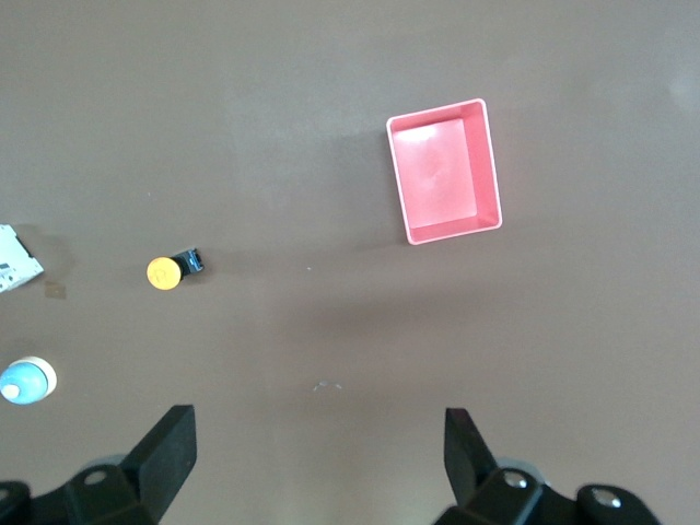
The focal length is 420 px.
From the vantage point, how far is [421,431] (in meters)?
0.614

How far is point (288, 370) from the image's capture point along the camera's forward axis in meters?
0.599

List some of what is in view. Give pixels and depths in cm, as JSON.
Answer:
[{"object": "pink bin", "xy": [444, 171], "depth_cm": 53.8}]

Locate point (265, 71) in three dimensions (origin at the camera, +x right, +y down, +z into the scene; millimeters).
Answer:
(-108, -238, 519)

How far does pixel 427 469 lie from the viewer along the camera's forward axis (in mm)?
626

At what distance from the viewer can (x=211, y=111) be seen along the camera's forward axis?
530mm

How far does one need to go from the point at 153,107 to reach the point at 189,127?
5.1 centimetres

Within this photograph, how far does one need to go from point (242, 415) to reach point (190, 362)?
107mm

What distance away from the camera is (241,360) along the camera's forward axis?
597 millimetres

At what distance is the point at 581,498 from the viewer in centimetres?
9.8

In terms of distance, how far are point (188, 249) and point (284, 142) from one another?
192 millimetres

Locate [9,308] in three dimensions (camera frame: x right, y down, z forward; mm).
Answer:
(-481, 63, 587)

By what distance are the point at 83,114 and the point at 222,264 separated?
0.841 ft

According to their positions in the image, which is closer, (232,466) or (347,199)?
(347,199)

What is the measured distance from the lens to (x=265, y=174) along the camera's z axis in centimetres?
54.5

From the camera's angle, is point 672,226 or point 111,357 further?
point 111,357

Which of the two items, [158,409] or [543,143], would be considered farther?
[158,409]

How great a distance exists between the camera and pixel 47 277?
1.894ft
